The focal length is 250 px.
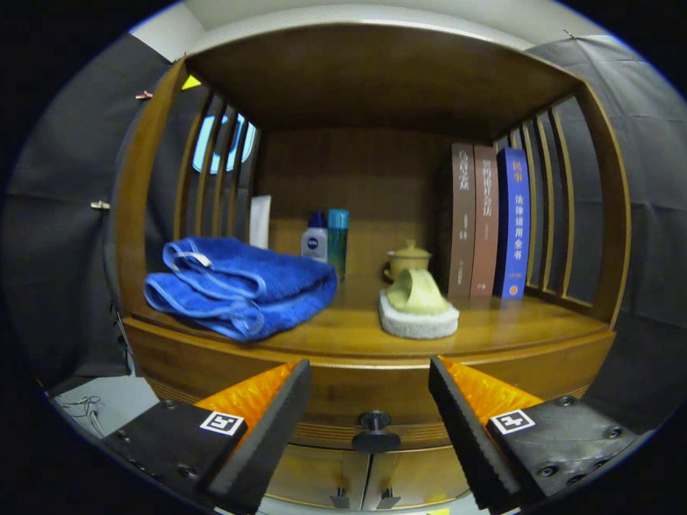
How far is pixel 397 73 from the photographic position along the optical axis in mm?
263

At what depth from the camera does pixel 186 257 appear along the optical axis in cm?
24.2

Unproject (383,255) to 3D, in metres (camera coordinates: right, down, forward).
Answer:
(0.081, -0.005, 0.518)

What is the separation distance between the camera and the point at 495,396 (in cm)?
7.9

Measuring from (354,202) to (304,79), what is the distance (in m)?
0.30

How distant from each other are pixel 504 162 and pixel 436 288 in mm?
267

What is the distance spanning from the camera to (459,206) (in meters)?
0.33

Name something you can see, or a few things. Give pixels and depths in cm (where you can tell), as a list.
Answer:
- small lidded pot [408,259]: 41.5 cm
- pale green cup [417,292]: 21.7 cm
- drawer knob [375,430]
- folded blue towel [237,284]: 22.1 cm

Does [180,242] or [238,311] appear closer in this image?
[238,311]

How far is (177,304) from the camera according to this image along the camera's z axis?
19.5 centimetres

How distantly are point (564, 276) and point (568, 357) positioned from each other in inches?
6.48

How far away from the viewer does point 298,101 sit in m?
0.37

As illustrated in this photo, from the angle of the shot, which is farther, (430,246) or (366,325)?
(430,246)

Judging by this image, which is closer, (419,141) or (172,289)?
(172,289)

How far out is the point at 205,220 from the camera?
14.07 inches

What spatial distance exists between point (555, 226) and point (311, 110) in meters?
0.48

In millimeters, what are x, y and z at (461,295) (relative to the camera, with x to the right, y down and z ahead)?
(173, 64, 342)

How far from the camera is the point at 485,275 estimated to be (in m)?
0.34
